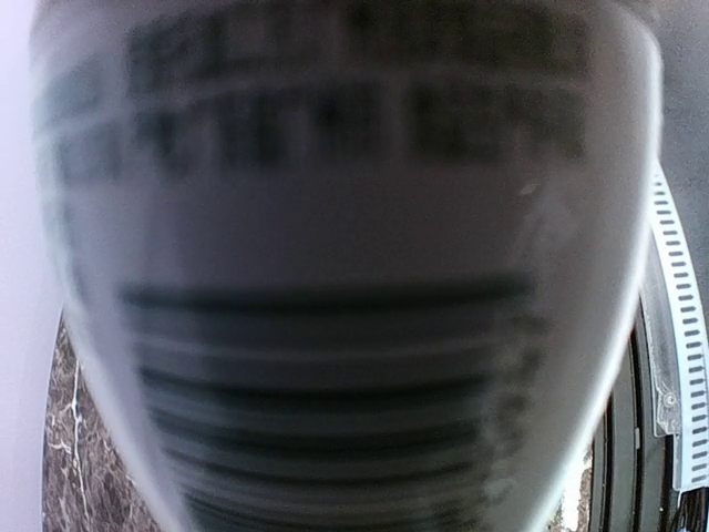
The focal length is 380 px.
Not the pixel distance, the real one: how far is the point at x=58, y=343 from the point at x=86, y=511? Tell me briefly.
Straight line: 0.265 meters.

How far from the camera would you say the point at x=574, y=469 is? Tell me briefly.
Roughly 0.237 meters.

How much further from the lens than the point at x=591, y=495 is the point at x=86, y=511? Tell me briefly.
About 0.130 meters.

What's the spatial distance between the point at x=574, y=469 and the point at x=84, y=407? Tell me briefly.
Around 0.570 meters, point to point.

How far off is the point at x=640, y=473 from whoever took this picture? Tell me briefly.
The point at x=640, y=473 sits about 0.214 meters away.

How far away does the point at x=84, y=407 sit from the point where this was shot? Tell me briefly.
I'd say 0.413 meters.

